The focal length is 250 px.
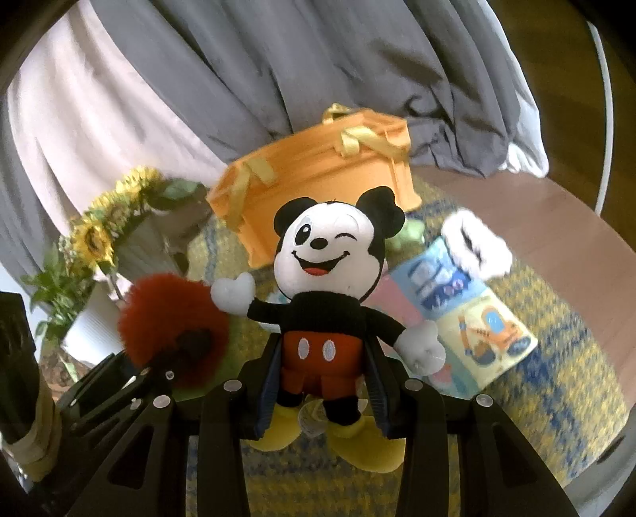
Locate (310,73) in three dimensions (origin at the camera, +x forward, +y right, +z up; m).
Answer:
(0.338, -0.020, 0.366)

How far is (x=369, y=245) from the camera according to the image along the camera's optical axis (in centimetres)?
11.8

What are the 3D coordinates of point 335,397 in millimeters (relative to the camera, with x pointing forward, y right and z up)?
(92, 6, -51)

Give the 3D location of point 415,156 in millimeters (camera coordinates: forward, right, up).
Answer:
(462, 206, 254)

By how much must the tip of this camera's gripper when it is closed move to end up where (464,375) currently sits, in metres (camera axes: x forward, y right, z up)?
(0.033, 0.116, -0.046)

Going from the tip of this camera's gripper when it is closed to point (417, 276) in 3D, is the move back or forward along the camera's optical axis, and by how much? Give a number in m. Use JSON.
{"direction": "forward", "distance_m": 0.127}

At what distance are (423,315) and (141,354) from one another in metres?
0.235

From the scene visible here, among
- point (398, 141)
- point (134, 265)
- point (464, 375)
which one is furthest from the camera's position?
point (134, 265)

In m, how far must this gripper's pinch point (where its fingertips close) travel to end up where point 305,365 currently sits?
0.034

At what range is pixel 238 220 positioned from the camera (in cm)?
31.8

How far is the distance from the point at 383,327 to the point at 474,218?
0.627ft

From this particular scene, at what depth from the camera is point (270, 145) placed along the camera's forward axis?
414mm

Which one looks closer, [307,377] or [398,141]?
[307,377]

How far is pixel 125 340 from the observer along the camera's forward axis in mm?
105

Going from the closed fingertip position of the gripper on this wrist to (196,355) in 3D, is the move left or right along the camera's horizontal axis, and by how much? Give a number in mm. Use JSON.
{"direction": "left", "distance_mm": 72}

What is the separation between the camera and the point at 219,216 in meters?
0.309

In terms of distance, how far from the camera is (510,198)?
11.92 inches

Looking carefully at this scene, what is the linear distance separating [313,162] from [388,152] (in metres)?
0.096

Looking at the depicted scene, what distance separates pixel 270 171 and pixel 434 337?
0.850 feet

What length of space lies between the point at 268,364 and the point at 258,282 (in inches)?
11.06

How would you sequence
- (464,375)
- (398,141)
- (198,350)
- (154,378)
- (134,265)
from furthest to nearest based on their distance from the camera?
(134,265) > (398,141) > (464,375) > (198,350) > (154,378)

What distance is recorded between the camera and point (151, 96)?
34.4 centimetres

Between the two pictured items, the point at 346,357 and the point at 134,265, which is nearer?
the point at 346,357

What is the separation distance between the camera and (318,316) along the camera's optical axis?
0.103m

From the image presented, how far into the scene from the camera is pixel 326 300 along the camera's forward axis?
0.107 meters

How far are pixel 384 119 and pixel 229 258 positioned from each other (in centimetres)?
36.5

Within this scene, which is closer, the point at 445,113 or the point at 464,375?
the point at 464,375
